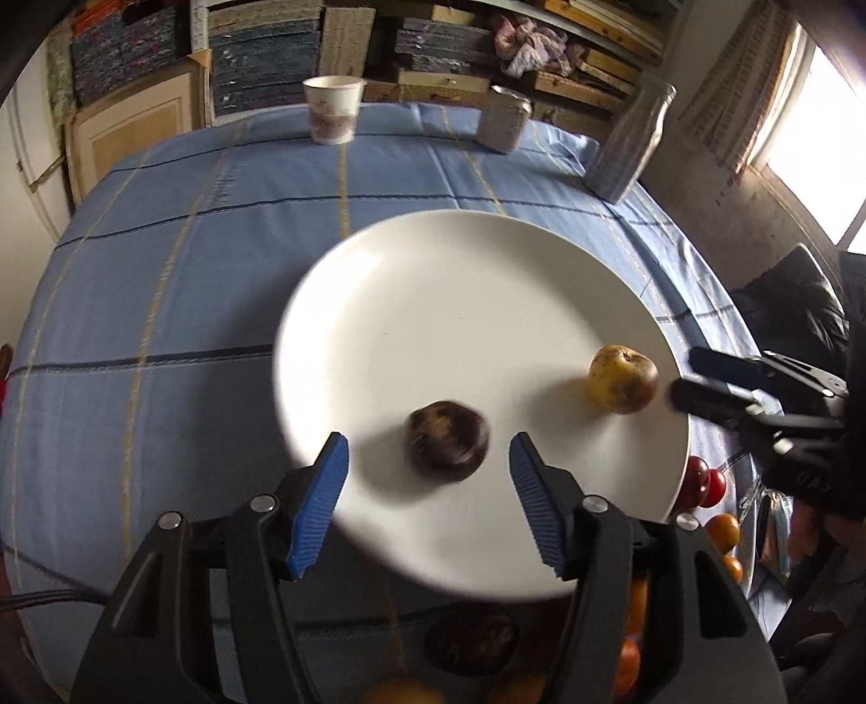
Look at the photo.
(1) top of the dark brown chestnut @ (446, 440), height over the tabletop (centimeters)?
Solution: 3.8 cm
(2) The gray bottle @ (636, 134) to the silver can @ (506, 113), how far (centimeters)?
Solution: 17.7 cm
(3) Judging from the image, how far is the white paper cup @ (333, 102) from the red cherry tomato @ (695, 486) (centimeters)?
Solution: 49.3 cm
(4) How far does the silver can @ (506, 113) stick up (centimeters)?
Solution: 8.7 cm
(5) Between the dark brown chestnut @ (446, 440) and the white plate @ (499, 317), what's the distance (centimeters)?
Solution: 10.8 cm
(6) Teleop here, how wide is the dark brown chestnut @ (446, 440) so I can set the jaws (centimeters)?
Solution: 3.9 cm
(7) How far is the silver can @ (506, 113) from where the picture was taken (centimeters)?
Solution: 33.8 cm
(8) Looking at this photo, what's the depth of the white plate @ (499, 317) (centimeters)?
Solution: 22.2 cm
